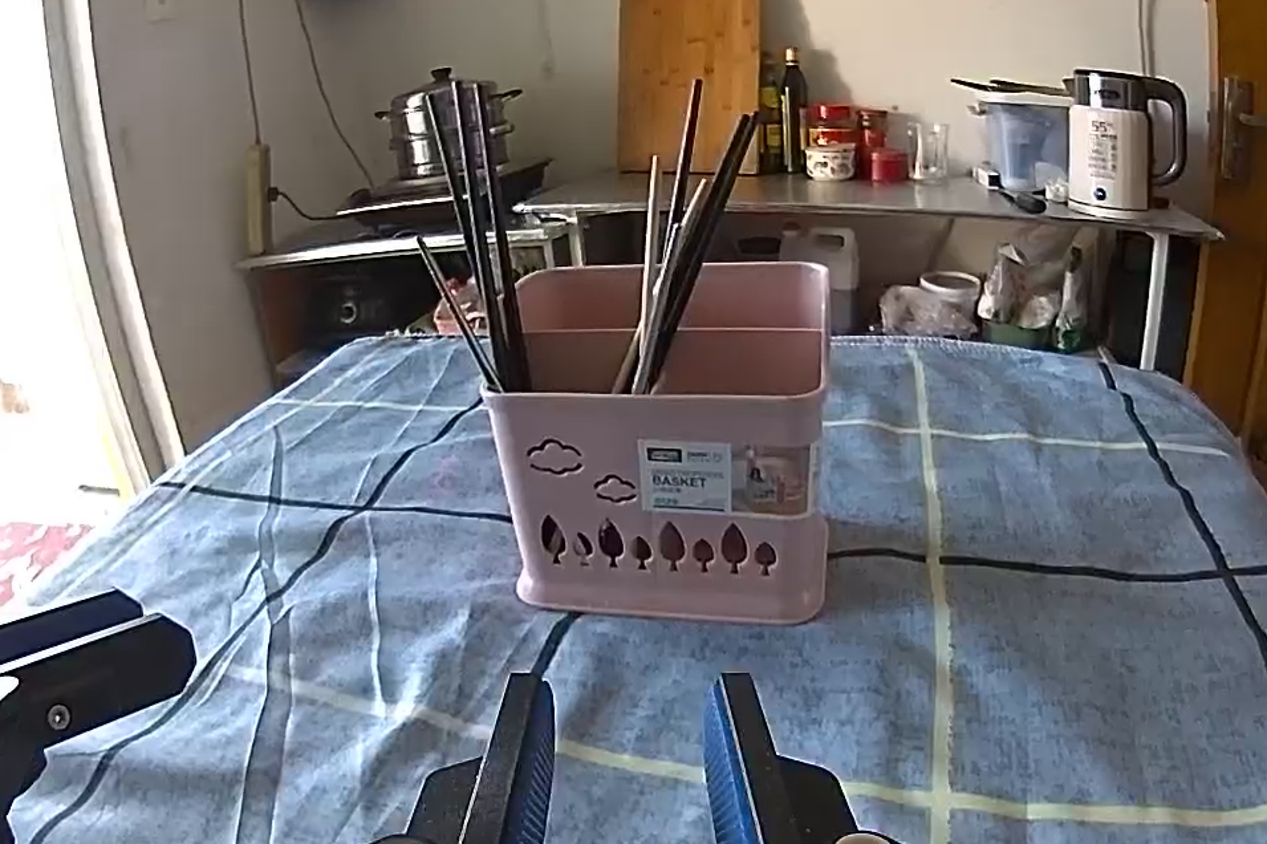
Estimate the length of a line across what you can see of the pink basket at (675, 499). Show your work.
True size ≈ 13.8 cm
Opposite edges: (496, 443), (817, 443)
Size in pixels = 817 - 496 = 321 px
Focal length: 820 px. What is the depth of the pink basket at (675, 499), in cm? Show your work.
Distance = focal length × true size / size in pixels = 820 × 13.8 / 321 = 35.3 cm
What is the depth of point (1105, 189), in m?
1.054
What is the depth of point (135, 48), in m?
1.169
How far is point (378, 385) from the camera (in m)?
0.676
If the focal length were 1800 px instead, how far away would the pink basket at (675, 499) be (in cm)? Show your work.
Distance = focal length × true size / size in pixels = 1800 × 13.8 / 321 = 77.4 cm
